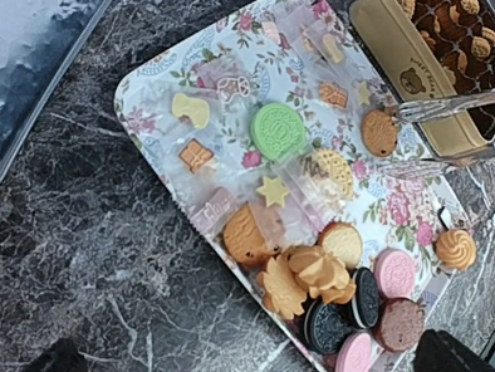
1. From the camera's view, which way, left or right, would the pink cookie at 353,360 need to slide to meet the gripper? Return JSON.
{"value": "left"}
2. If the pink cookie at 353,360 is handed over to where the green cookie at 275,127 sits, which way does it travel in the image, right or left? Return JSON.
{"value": "left"}
